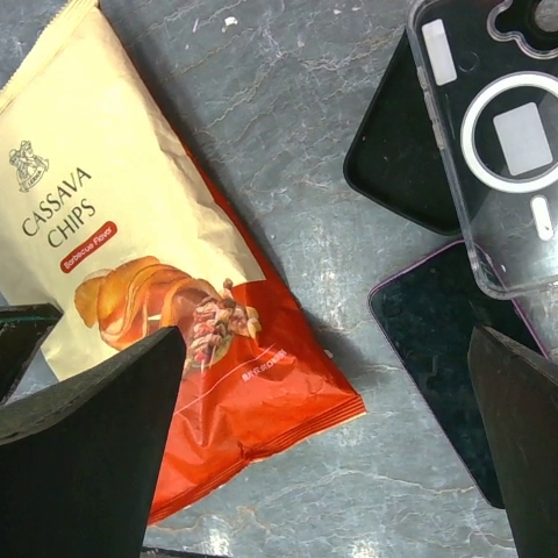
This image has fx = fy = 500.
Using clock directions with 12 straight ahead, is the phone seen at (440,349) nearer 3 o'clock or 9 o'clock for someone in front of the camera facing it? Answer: 9 o'clock
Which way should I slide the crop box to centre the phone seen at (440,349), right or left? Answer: right
